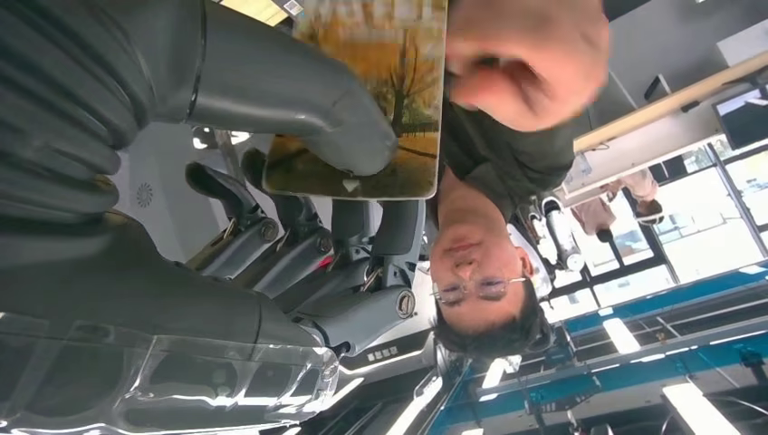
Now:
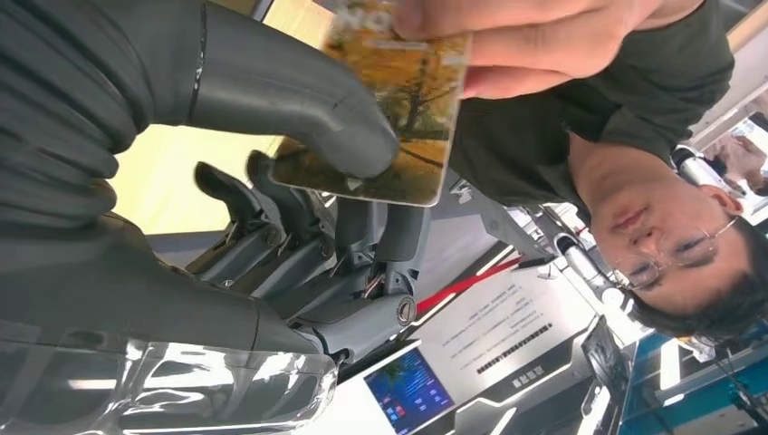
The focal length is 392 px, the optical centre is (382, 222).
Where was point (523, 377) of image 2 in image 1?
[378, 353]
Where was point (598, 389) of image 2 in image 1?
[435, 377]
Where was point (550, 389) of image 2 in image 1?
[397, 368]
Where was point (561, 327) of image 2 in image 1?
[424, 319]
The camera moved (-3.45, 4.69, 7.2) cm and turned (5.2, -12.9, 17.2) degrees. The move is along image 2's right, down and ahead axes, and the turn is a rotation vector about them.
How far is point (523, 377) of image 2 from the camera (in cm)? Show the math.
Same point in image 1: (378, 353)
Lens distortion: small
Without the rotation = (378, 353) rotated by (-5.2, 12.9, -17.2) degrees = (516, 380)
Parallax in x = 516 - 523 = -7 px, too small to triangulate
Depth ≈ 295.9 cm
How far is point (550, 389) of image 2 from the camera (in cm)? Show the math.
Same point in image 1: (397, 368)
Lens distortion: small
Without the rotation = (397, 368) rotated by (-5.2, 12.9, -17.2) degrees = (542, 392)
Parallax in x = 542 - 550 = -8 px, too small to triangulate
Depth ≈ 289.2 cm
